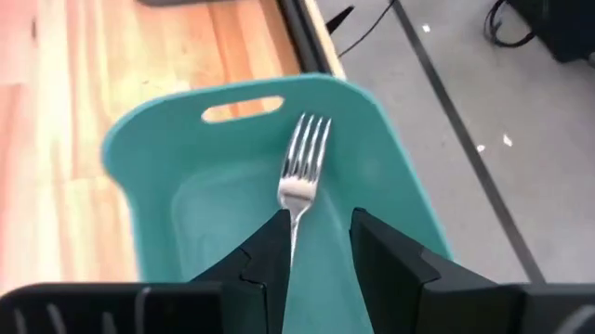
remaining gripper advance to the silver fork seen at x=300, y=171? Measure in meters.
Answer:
Roughly 0.092 meters.
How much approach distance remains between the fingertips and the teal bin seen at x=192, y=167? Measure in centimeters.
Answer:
About 9.4 centimeters.
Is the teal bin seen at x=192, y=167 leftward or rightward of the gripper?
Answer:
Confirmed: left.
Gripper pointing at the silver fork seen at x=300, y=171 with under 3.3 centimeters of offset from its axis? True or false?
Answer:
True
